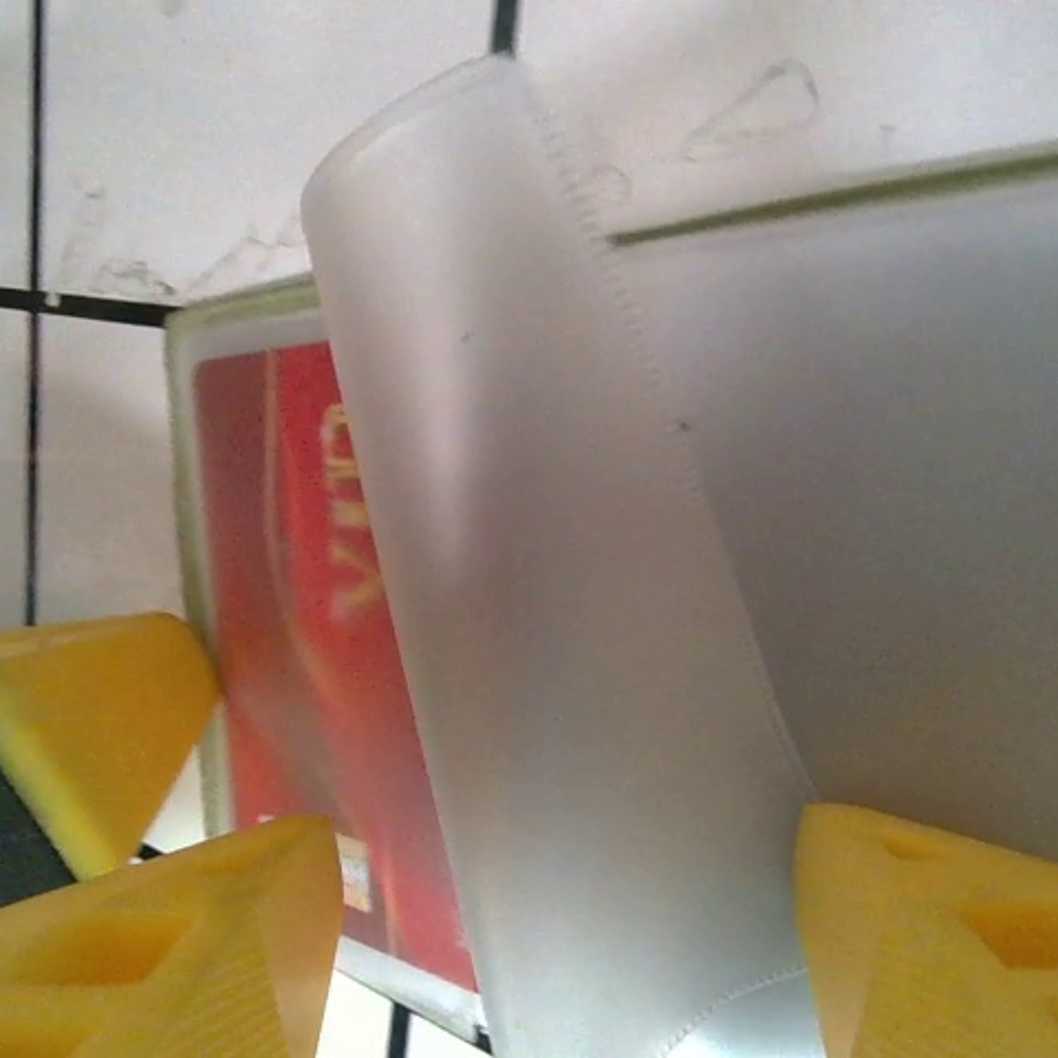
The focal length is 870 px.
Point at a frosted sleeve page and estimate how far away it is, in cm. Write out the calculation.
Location: (547, 552)
Edge pixels: (396, 616), (724, 540)
Size in pixels = sqrt((724 - 396)^2 + (616 - 540)^2) = 337 px
Actual size ≈ 4.4 cm
Depth = focal length * actual size / size in pixels = 870 * 4.4 / 337 = 11.4 cm
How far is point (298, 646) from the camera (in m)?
0.129
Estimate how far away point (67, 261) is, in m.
0.158
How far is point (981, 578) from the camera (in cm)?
9.0
